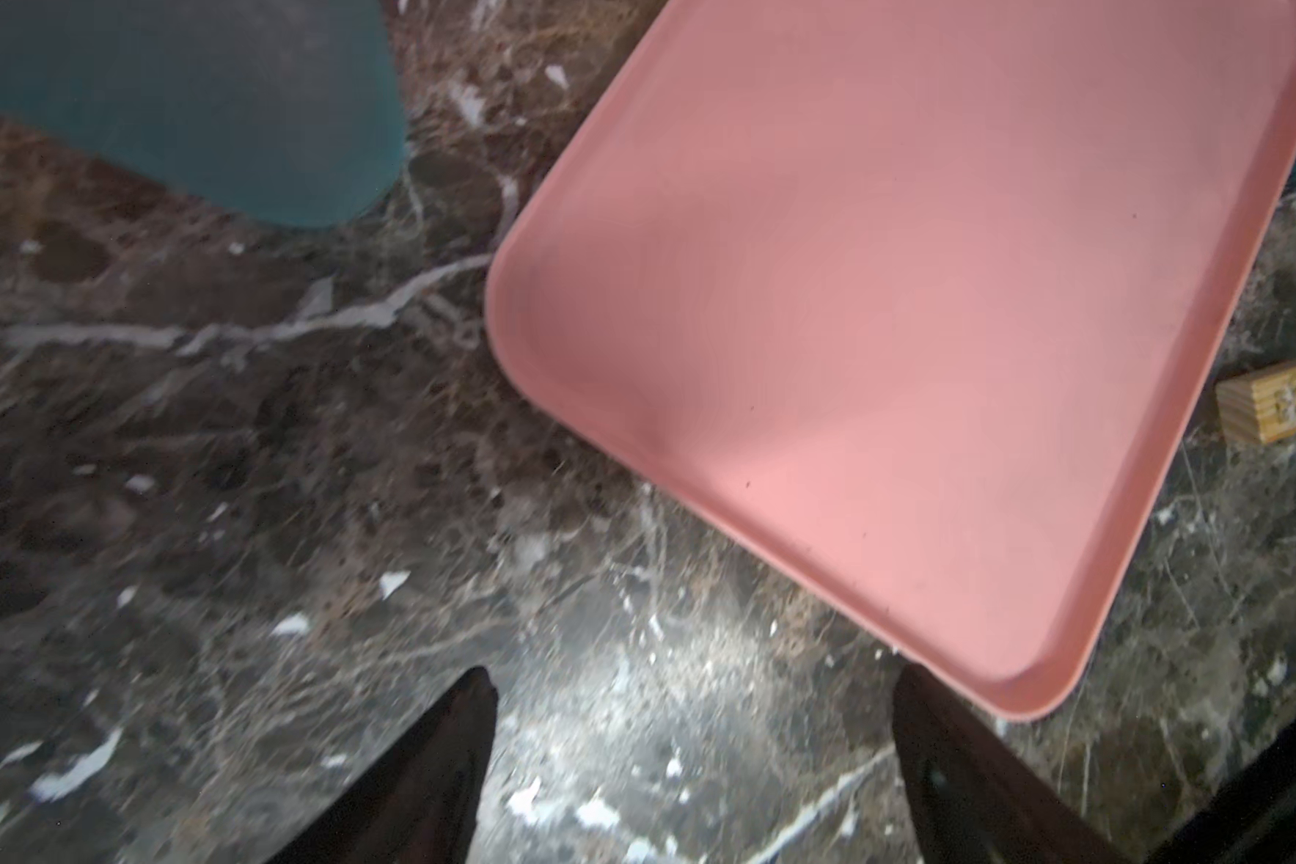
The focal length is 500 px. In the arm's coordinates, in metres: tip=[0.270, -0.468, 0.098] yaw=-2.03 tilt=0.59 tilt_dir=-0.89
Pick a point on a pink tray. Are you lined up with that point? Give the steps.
Pink tray: pixel (873, 263)
Spot straight below the gripper: (623, 583)
Error right in the image ≈ 0.099 m
Error up in the image ≈ 0.111 m
Image right, in the arm's axes = (cos(yaw), sin(yaw)) = (cos(-2.03), sin(-2.03)) = (-0.443, -0.896)
Image up, in the arm's axes = (-sin(yaw), cos(yaw)) = (0.896, -0.443)
Move = error right * image right + error up * image up = 0.099 * (-0.443, -0.896) + 0.111 * (0.896, -0.443) = (0.056, -0.138) m
Target = tip + move = (0.270, -0.468) + (0.056, -0.138) = (0.326, -0.606) m
Distance to move = sqrt(0.056^2 + (-0.138)^2) = 0.149 m
Lined up (within 0.02 m)? 0.149 >= 0.02, so no
